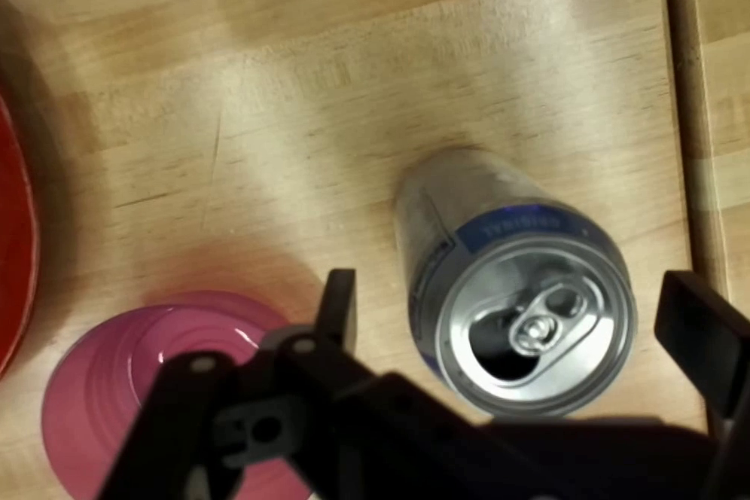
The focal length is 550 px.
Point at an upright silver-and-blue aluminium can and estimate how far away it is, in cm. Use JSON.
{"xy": [520, 289], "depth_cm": 14.9}
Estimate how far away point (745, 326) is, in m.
0.126
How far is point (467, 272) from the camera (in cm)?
14.8
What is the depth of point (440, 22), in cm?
23.9
